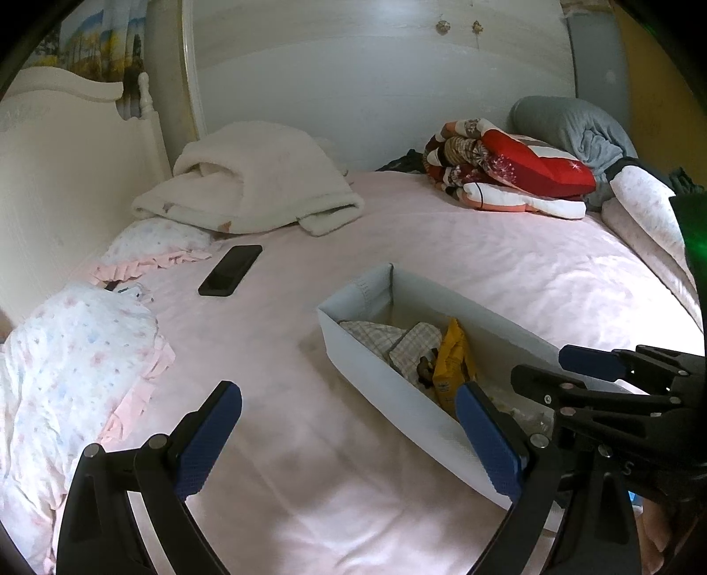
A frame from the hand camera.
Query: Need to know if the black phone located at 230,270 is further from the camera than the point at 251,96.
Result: Nope
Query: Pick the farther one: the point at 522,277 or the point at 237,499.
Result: The point at 522,277
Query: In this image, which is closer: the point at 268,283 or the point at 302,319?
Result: The point at 302,319
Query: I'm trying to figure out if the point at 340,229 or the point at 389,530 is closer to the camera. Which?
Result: The point at 389,530
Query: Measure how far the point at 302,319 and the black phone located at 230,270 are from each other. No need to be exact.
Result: 9 inches
